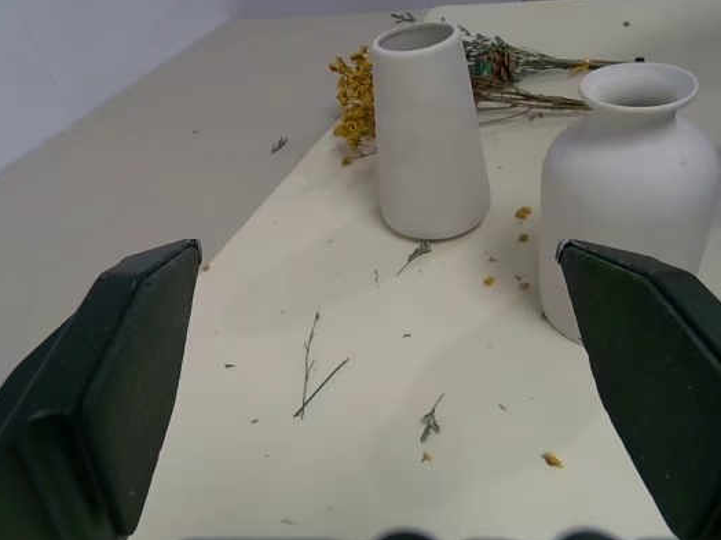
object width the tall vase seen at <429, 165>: 2.6 inches
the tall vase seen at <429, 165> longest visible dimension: 5.6 inches
